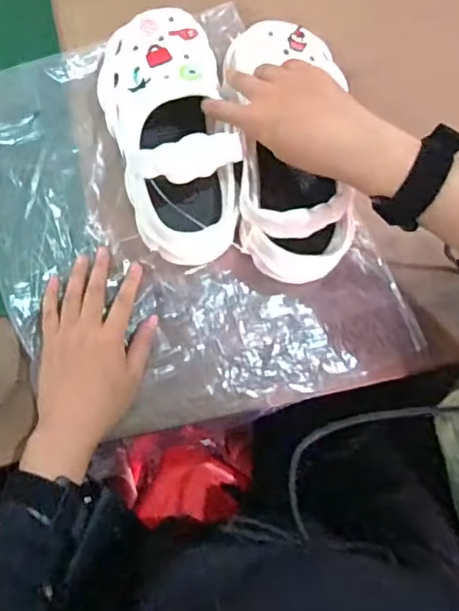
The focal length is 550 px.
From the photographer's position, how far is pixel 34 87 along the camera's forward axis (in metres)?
0.521

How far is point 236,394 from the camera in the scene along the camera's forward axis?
51.4cm

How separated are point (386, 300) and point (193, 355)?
17.9 cm

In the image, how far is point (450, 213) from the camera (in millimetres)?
412

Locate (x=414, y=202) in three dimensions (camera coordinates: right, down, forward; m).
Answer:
(0.122, -0.076, 0.399)

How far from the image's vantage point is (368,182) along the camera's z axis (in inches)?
15.76

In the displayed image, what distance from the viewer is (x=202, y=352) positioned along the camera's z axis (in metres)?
0.513

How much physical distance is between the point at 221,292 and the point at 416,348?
0.558 ft

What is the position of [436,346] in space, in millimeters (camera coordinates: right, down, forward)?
(170, 24, 540)

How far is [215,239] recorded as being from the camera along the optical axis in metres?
0.526

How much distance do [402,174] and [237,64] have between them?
0.702 feet

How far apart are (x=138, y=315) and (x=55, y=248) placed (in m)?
0.100

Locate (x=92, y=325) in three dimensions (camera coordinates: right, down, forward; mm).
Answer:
(-120, 14, 473)

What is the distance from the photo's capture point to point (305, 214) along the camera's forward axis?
45.0 centimetres

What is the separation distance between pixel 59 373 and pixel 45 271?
9.4cm

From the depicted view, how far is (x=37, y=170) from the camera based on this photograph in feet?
1.670

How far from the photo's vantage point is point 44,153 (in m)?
0.515
